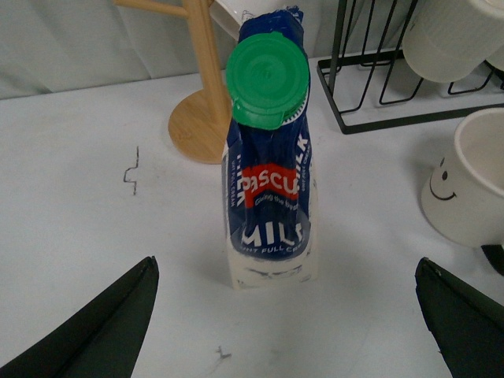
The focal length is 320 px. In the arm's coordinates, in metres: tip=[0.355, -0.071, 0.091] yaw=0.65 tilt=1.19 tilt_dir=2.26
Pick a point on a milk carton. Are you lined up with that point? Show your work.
Milk carton: at (271, 182)
Where the gripper would land if it went straight down: (274, 361)
Error right in the picture ≈ -0.002 m
Error up in the picture ≈ 0.040 m
Picture right, in the arm's axes = (cos(yaw), sin(yaw)) = (cos(0.65), sin(0.65)) = (0.796, 0.605)
Picture up, in the arm's axes = (-sin(yaw), cos(yaw)) = (-0.605, 0.796)
Move = error right × picture right + error up × picture up = -0.002 × (0.796, 0.605) + 0.040 × (-0.605, 0.796) = (-0.026, 0.031) m
Target = tip + move = (0.355, -0.071) + (-0.026, 0.031) = (0.329, -0.040) m
Distance to move = √((-0.026)² + 0.031²) = 0.040 m
Lined up (within 0.02 m)? 0.040 ≥ 0.02, so no
